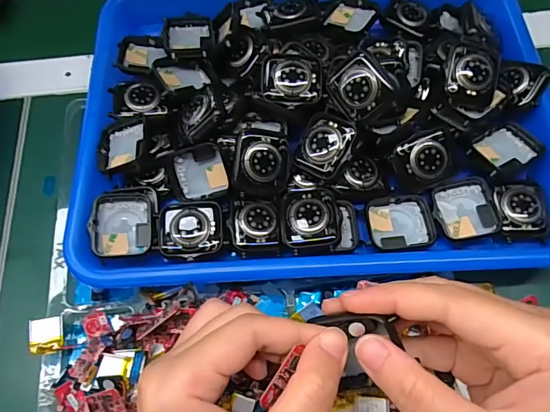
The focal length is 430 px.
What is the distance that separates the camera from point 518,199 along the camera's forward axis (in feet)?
0.911

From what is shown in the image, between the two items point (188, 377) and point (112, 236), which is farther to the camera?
point (112, 236)

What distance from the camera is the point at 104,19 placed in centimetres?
33.0

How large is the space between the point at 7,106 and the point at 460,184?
354mm

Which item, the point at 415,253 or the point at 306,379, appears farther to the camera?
the point at 415,253

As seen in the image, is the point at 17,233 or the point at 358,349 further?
the point at 17,233

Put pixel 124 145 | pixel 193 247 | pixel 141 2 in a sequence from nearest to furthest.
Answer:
pixel 193 247
pixel 124 145
pixel 141 2

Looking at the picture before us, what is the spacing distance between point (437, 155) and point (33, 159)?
31.1cm

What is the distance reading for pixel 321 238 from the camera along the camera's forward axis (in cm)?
26.2

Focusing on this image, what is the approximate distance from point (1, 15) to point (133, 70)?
0.192 m

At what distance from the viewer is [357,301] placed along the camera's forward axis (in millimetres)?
174

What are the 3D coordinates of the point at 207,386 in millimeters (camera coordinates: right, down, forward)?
(-25, 68, 159)

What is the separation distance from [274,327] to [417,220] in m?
0.148

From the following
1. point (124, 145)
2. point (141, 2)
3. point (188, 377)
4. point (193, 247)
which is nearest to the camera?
point (188, 377)

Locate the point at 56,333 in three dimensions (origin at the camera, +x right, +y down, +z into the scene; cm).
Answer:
(-13.9, 8.1, 27.1)

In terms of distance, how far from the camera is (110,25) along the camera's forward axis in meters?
0.328

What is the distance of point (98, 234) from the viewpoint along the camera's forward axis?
0.267 metres

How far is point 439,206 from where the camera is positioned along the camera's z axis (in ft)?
0.933

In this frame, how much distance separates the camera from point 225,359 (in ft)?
0.537

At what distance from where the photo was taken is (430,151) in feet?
0.902

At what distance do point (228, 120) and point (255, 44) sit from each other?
0.221 feet

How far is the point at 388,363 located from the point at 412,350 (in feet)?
0.114

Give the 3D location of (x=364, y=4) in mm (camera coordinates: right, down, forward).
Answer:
(70, -158, 333)
